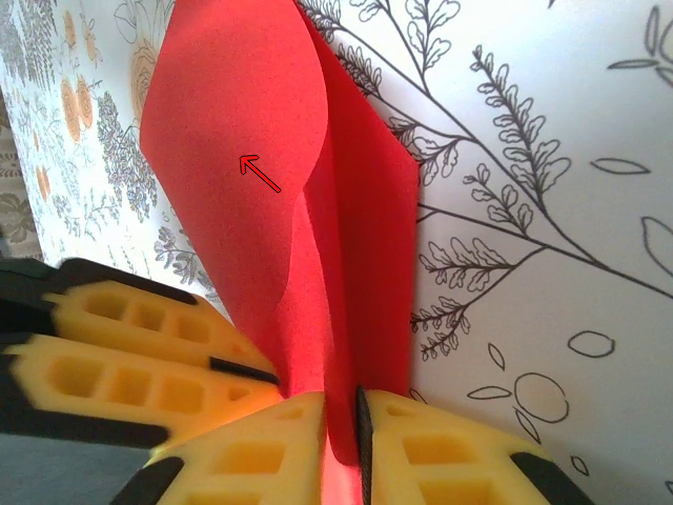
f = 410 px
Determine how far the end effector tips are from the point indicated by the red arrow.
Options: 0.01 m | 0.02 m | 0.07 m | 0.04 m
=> 0.07 m
